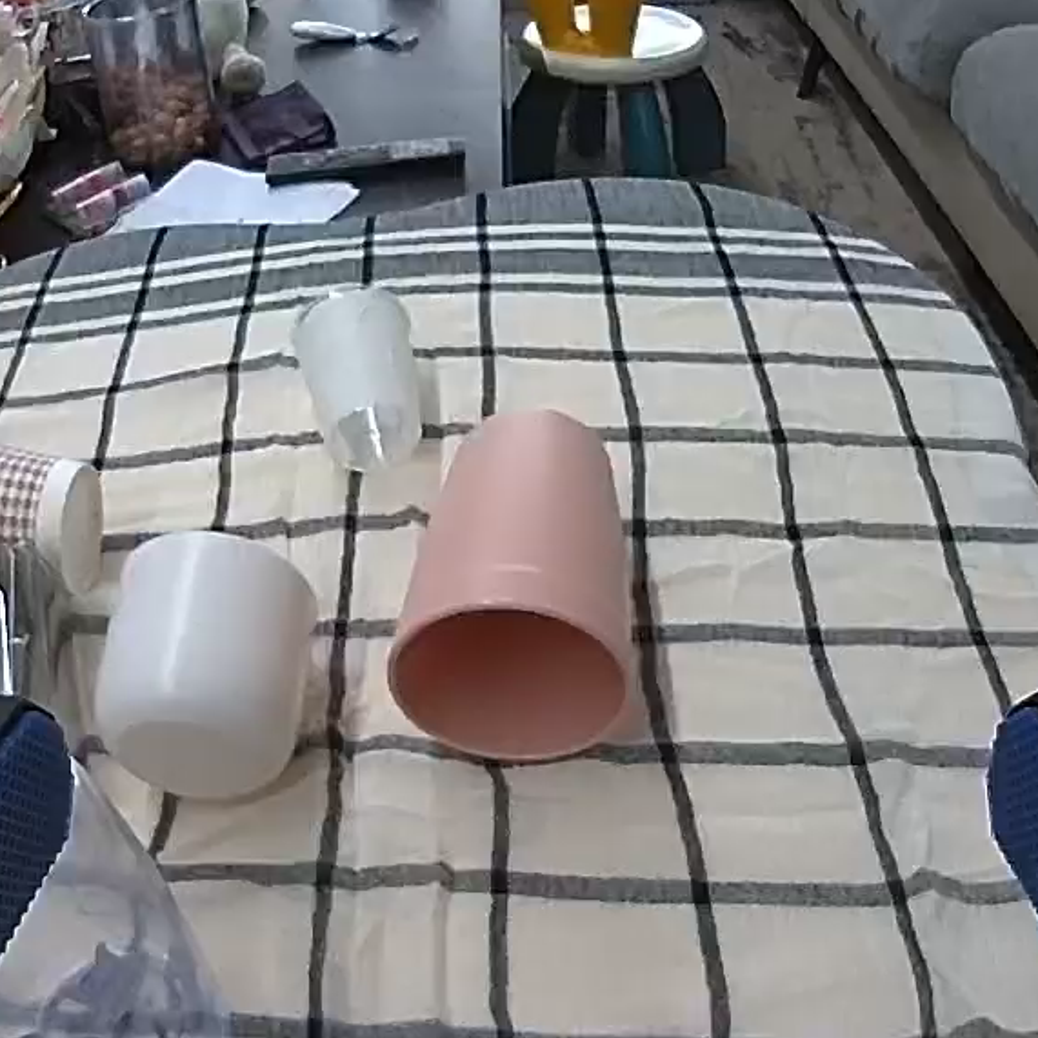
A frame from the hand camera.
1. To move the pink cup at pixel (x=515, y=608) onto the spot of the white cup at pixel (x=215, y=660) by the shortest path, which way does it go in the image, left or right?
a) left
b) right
a
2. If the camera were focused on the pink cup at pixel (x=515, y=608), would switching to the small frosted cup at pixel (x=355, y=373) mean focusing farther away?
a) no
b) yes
b
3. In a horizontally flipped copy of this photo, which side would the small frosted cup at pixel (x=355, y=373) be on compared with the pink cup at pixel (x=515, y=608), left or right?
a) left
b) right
b
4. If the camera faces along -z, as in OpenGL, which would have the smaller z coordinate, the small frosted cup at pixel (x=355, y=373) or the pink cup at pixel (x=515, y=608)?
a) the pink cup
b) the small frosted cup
b
